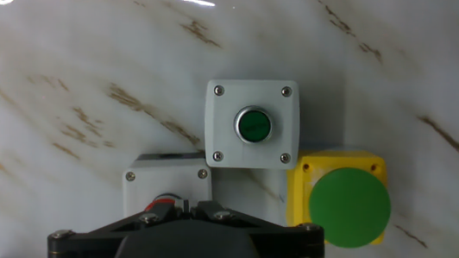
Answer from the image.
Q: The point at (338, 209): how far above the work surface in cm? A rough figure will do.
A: approx. 8 centimetres
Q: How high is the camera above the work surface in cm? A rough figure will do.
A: approx. 37 centimetres
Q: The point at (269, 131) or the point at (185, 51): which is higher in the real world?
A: the point at (269, 131)
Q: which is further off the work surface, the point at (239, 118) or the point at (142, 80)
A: the point at (239, 118)
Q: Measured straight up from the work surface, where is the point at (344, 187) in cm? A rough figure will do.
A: approx. 8 centimetres
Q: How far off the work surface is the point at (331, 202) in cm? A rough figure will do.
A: approx. 8 centimetres
